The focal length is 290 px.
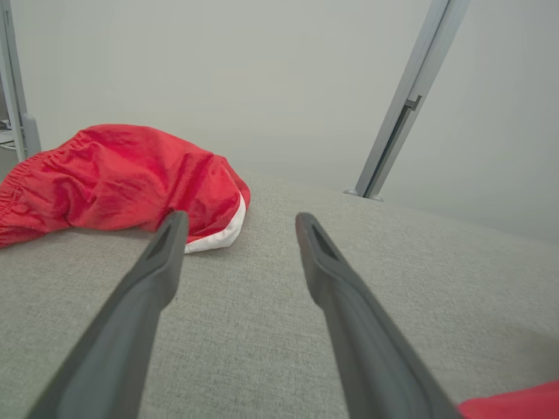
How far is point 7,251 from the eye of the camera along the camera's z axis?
0.225 m

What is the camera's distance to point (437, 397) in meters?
0.055

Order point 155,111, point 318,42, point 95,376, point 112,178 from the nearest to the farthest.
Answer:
point 95,376 < point 112,178 < point 318,42 < point 155,111

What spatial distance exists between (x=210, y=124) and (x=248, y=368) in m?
0.661

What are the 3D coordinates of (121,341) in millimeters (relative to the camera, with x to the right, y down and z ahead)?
(-35, 30, 61)

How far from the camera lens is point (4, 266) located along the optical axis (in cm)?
21.2

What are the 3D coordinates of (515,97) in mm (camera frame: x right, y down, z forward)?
(513, -245, 650)

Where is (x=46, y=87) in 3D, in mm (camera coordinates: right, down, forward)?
(-656, -346, 722)

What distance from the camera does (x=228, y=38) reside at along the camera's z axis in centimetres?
63.0

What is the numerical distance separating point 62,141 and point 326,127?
797 millimetres

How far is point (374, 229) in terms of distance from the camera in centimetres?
37.9

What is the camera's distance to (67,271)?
0.222 m

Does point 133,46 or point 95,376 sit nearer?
point 95,376

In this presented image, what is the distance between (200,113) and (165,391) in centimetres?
68.0

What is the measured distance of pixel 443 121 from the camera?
27.17 inches

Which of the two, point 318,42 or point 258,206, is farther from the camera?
point 318,42

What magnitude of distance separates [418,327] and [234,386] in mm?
162

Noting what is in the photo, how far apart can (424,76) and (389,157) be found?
19.6cm

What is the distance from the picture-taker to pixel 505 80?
0.634 m

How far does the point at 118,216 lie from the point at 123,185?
0.031 m

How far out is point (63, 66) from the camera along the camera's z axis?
0.686 metres

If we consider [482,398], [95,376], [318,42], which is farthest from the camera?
[318,42]

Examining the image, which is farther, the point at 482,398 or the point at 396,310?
the point at 396,310
